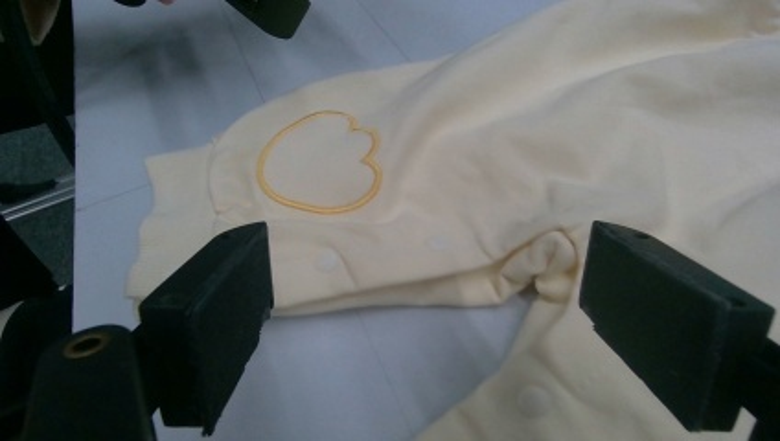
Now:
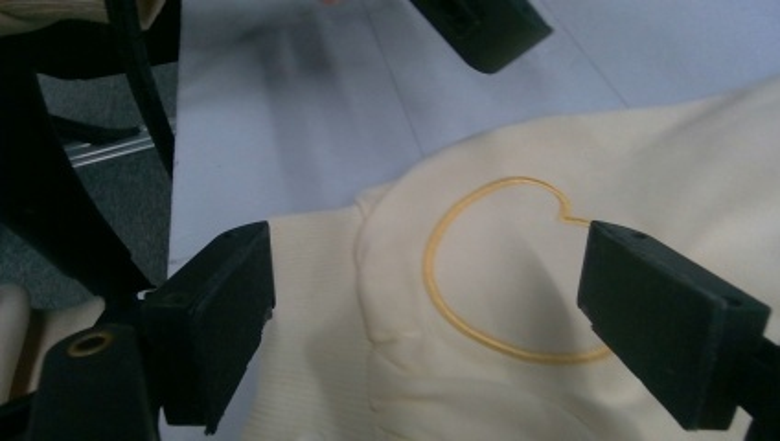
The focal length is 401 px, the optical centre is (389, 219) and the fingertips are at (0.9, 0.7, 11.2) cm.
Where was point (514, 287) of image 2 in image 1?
[318, 174]
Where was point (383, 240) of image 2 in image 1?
[224, 155]
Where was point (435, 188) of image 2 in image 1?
[266, 125]
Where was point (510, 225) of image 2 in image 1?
[317, 140]
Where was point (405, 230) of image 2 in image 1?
[245, 152]
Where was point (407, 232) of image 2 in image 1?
[246, 153]
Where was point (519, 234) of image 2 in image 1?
[323, 144]
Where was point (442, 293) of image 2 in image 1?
[268, 183]
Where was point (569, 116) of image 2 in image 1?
[362, 72]
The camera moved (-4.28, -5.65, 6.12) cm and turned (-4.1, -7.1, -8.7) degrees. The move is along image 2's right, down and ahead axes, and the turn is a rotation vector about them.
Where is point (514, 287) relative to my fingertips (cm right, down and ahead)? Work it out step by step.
Match in image 1: (318, 174)
Lens distortion: small
With the camera's turn undone = (318, 174) rotated by (4.1, 7.1, 8.7) degrees = (377, 139)
Shift in y = 139 - 287 = -148 px
Pixels from centre = 139 - 219 = -80 px
Depth = (focal length * move down - pixels from centre * move ahead) / shift = (401 * (-5.65) - (-80) * 6.12) / (-148) = (-2265.65 - (-489.6)) / (-148) = -1776.05 / (-148) = 12.0 cm
Right of the camera = (x - centre x) * depth / focal length = (514 - 389) * 12.0 / 401 = 3.7 cm
Down from the camera = (y - centre y) * depth / focal length = (287 - 219) * 12.0 / 401 = 2.0 cm
From the fingertips = (right, down, depth) - fingertips = (3.7, 2.0, 12.0) - (0.9, 0.7, 11.2) = (2.8, 1.3, 0.8) cm
Between the fingers? maybe
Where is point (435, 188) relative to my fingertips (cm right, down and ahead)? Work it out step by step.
Match in image 1: (266, 125)
Lens distortion: small
With the camera's turn undone = (266, 125) rotated by (4.1, 7.1, 8.7) degrees = (334, 83)
Shift in y = 83 - 188 = -105 px
Pixels from centre = 83 - 219 = -136 px
Depth = (focal length * move down - pixels from centre * move ahead) / shift = (401 * (-5.65) - (-136) * 6.12) / (-105) = (-2265.65 - (-832.32)) / (-105) = -1433.33 / (-105) = 13.7 cm
Right of the camera = (x - centre x) * depth / focal length = (435 - 389) * 13.7 / 401 = 1.6 cm
Down from the camera = (y - centre y) * depth / focal length = (188 - 219) * 13.7 / 401 = -1.1 cm
From the fingertips = (right, down, depth) - fingertips = (1.6, -1.1, 13.7) - (0.9, 0.7, 11.2) = (0.7, -1.8, 2.5) cm
Between the fingers? no
